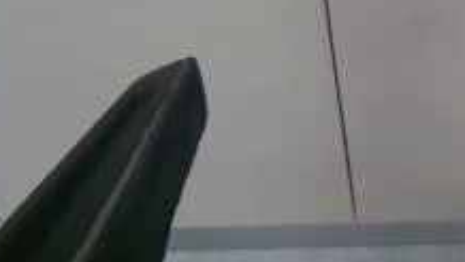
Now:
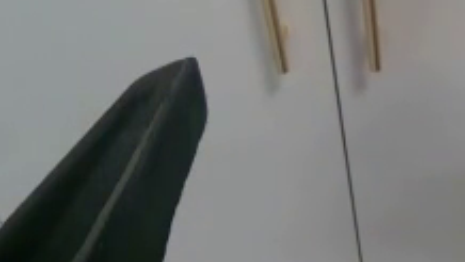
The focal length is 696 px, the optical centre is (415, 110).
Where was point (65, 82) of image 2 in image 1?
out of view
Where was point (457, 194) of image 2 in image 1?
[459, 43]
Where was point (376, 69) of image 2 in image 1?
out of view
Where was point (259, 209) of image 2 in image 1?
[219, 62]
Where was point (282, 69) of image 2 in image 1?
out of view
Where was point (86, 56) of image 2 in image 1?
out of view
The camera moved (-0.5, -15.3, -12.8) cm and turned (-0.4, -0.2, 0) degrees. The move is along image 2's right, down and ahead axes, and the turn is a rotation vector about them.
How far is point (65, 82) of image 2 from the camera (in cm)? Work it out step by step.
In image 1: out of view, so can't triangulate
Depth by eye ≈ 61.6 cm
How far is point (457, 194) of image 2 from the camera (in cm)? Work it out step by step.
In image 1: (459, 43)
Lens distortion: small
With the camera's turn undone = (459, 43) rotated by (0.4, 0.2, 0) degrees = (461, 38)
Disparity in y = 38 - 194 = -156 px
Pixels from centre = 38 - 110 = -72 px
Depth = (focal length · move down - pixels from centre · move ahead) / disparity = (696 · (-15.3) - (-72) · (-12.8)) / (-156) = (-10648.8 - 921.6) / (-156) = -11570.4 / (-156) = 74.2 cm
